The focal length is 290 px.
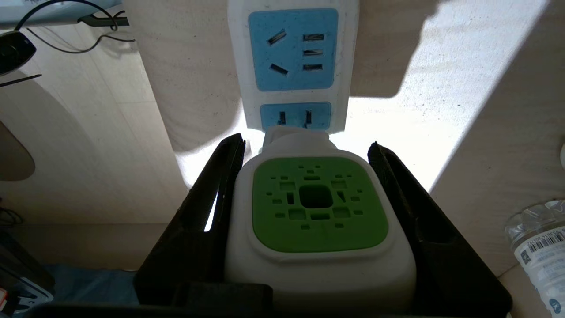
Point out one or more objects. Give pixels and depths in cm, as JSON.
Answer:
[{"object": "white power strip", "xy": [293, 48], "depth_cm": 12.1}]

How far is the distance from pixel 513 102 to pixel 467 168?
6.0 centimetres

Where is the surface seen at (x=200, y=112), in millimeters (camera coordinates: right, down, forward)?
(-53, -30, 184)

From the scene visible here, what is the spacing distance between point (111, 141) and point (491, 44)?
58.93 inches

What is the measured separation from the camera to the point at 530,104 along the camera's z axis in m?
0.176

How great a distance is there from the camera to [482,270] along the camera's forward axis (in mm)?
69

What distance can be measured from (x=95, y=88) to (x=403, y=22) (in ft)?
4.258

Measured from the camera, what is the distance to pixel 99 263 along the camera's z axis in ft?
5.639

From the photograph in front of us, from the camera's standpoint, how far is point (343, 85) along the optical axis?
0.441 ft

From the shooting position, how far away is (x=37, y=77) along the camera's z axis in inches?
43.24

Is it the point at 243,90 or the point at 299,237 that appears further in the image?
the point at 243,90

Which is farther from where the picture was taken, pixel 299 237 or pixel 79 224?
pixel 79 224

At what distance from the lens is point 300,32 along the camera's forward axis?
116 millimetres

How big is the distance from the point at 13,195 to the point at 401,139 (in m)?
2.180

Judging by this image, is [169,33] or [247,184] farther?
[169,33]

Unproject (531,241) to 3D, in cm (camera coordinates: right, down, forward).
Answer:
(21.0, 6.9, 23.9)

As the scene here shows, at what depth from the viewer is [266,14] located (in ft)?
0.364

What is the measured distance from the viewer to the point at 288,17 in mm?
112
